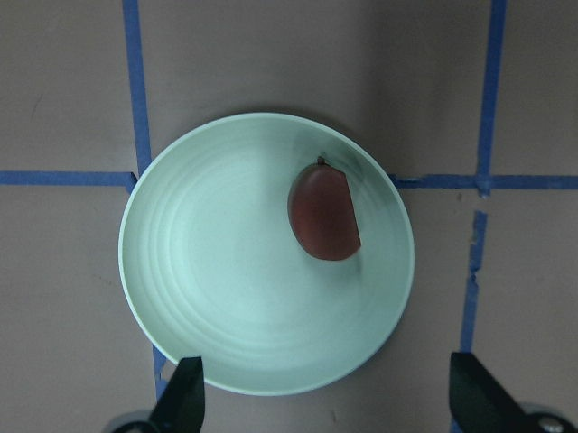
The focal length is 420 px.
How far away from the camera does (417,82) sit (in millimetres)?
281

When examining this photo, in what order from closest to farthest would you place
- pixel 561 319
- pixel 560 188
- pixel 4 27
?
1. pixel 4 27
2. pixel 560 188
3. pixel 561 319

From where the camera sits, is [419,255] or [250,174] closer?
[250,174]

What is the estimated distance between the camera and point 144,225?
285mm

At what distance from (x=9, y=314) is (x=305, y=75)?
0.283 metres

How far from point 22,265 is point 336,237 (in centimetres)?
23.2

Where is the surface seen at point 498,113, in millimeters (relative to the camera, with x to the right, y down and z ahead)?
(142, -72, 287)

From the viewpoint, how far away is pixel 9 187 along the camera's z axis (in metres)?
0.294

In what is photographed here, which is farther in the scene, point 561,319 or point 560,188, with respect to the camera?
point 561,319

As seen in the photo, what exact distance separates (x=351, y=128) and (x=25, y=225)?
0.242 meters

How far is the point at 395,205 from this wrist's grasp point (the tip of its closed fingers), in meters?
0.145

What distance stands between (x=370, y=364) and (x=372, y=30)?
248 mm

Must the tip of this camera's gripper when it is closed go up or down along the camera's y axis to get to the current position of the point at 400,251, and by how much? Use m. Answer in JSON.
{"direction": "up", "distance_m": 0.035}

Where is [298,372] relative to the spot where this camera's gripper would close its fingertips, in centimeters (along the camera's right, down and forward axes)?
(-0.7, 5.8, 15.5)

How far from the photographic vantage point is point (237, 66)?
27.7cm

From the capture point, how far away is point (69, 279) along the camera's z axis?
311 millimetres

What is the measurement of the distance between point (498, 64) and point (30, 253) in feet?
1.164

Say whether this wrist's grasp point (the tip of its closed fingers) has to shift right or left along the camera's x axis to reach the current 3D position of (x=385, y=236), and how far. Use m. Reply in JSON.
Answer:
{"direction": "right", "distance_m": 0.053}

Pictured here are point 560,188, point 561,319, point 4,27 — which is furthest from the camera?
point 561,319

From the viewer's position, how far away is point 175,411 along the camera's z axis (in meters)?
0.113

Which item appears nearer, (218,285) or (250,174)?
(250,174)

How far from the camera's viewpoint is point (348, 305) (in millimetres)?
313

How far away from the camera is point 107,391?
0.335m

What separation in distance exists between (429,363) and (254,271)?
0.160 meters

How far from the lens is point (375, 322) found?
11.95 inches

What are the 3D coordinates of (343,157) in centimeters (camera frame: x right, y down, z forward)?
(3.4, -4.0, 27.6)

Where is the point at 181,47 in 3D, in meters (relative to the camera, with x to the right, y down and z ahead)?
(-0.071, -0.112, 0.273)
